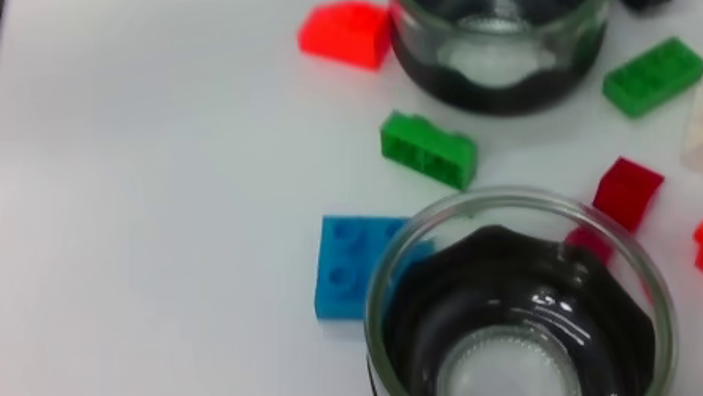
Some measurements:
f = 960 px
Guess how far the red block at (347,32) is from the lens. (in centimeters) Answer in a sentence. From where the picture was taken, the red block at (347,32) is about 35 cm away.
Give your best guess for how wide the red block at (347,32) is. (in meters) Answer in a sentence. The true width of the red block at (347,32) is 0.03 m.
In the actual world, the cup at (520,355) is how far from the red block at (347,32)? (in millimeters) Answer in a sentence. Between the cup at (520,355) and the red block at (347,32), the distance is 132 mm.
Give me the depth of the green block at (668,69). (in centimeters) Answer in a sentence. The green block at (668,69) is at a depth of 33 cm.
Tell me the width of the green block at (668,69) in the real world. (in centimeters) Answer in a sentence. The green block at (668,69) has a width of 2 cm.
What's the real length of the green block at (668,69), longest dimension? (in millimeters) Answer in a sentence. The span of the green block at (668,69) along its longest direction is 35 mm.
